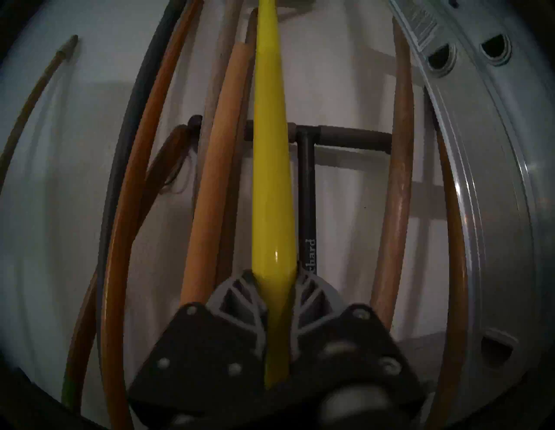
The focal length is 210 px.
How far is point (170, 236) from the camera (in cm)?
33.5
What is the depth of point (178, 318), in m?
0.07
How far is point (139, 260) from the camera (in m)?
0.32
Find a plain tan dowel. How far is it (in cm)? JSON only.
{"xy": [199, 275], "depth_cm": 19.9}
